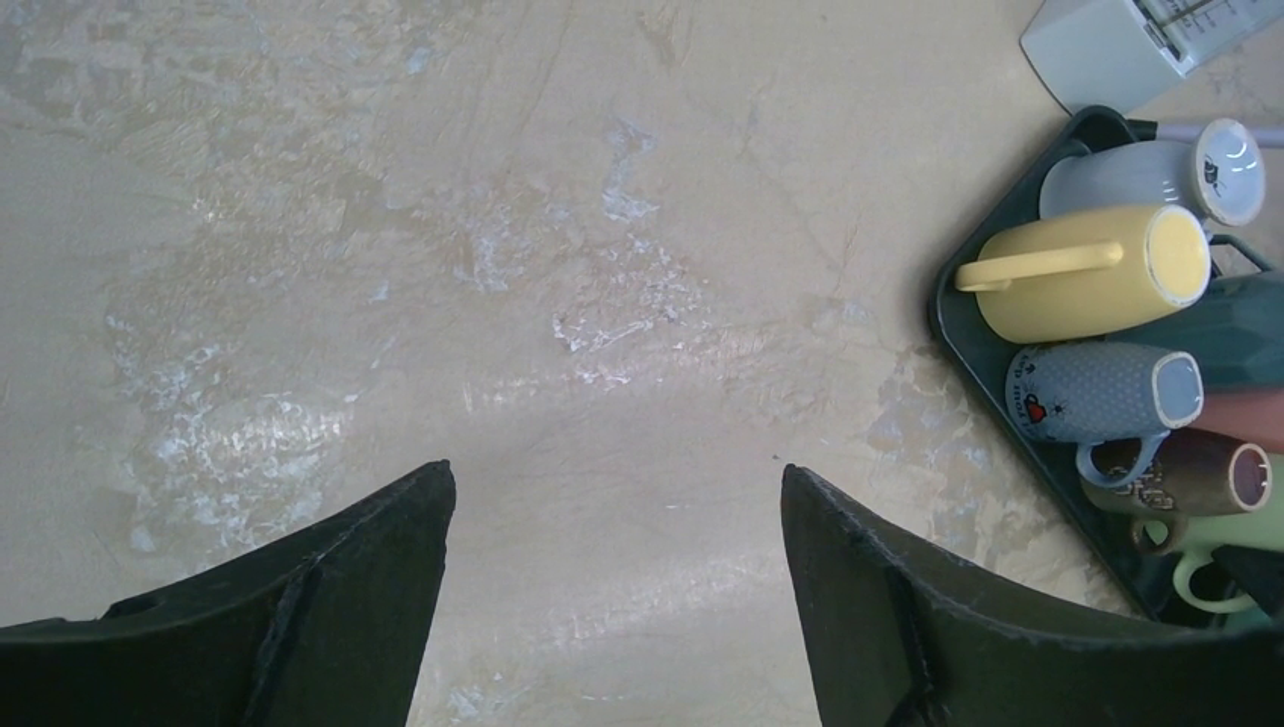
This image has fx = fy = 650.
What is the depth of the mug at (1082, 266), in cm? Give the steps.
True size ≈ 7.3 cm
Edge pixels: (1071, 215), (1097, 333)
Size in the image = √((1097 − 1071)² + (333 − 215)²) = 121 px
Distance = focal length × true size / size in the image = 650 × 7.3 / 121 = 39.2 cm
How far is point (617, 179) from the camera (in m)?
0.354
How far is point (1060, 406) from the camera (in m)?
0.406
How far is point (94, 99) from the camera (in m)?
0.275
